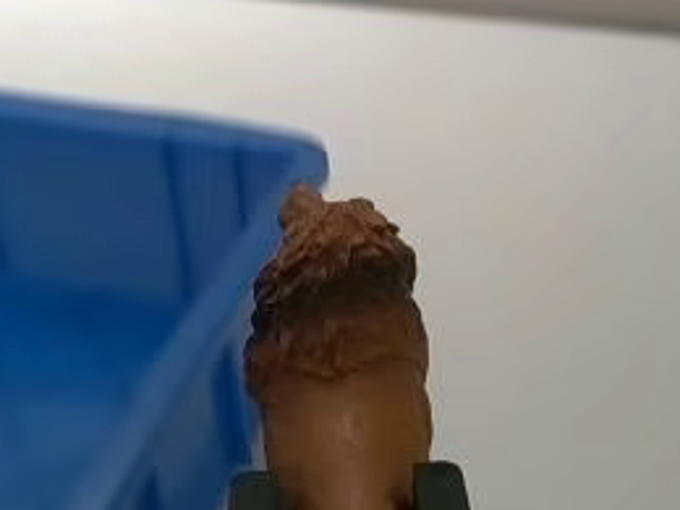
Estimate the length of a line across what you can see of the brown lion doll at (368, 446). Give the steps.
Physical span ≈ 2.7 cm
Opposite edges: (268, 451), (430, 444)
Apparent span = √((430 - 268)² + (451 - 444)²) = 162 px
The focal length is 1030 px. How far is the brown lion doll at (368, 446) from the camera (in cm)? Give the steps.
Distance = focal length × physical span / apparent span = 1030 × 2.7 / 162 = 17.2 cm
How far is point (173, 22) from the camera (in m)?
0.55
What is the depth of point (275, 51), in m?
0.52
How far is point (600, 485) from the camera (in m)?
0.29
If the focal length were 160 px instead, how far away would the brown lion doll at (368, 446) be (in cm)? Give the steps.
Distance = focal length × physical span / apparent span = 160 × 2.7 / 162 = 2.7 cm
